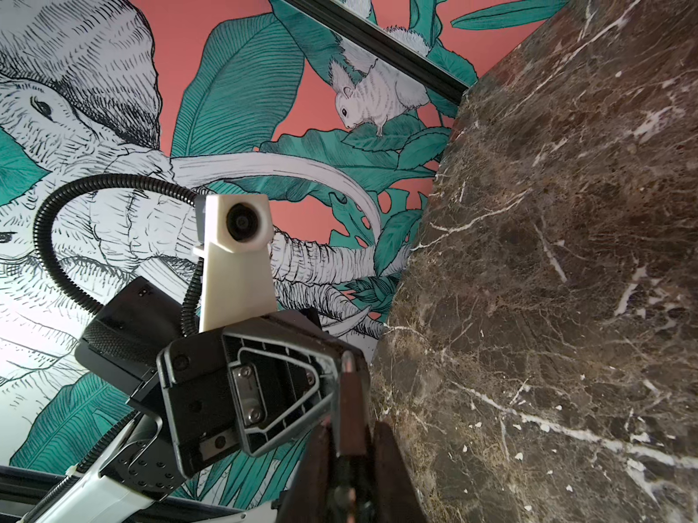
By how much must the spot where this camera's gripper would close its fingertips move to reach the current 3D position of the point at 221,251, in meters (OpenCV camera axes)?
(-0.073, -0.058, 0.079)

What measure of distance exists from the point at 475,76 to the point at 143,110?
678mm

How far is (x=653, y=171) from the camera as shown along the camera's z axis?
24.5cm

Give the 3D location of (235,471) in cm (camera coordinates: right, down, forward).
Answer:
(-24.8, 43.1, 62.6)

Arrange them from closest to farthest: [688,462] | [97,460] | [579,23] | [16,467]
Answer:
1. [688,462]
2. [97,460]
3. [579,23]
4. [16,467]

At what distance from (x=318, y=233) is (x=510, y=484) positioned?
50.5 centimetres

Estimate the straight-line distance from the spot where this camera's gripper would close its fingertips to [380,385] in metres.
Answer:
0.488

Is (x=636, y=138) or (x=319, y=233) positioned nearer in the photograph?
(x=636, y=138)

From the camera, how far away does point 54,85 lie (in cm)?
52.5

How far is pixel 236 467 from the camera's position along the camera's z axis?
625 mm

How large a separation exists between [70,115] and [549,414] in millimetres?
817

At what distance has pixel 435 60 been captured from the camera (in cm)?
65.8

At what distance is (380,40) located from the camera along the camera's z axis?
65.3 cm

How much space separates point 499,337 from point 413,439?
18.8cm

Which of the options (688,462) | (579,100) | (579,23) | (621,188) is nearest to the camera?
(688,462)

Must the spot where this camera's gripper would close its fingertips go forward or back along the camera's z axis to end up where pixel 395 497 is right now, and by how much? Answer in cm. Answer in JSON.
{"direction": "back", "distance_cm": 3.2}

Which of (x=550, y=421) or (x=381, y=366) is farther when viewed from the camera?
(x=381, y=366)

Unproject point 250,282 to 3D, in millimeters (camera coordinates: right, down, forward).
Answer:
(-61, 12, 180)

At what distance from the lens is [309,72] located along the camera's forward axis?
2.095 ft

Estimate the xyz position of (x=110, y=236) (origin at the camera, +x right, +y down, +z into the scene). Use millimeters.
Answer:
(-449, -44, 552)

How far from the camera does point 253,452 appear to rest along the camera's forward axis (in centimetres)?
14.7

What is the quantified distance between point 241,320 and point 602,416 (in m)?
0.265

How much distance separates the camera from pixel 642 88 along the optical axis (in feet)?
0.920

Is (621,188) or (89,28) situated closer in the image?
(621,188)

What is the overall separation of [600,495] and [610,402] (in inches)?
2.34

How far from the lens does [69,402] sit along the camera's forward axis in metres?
0.547

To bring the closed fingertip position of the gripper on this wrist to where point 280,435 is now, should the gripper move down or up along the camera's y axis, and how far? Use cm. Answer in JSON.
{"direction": "down", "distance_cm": 2.4}
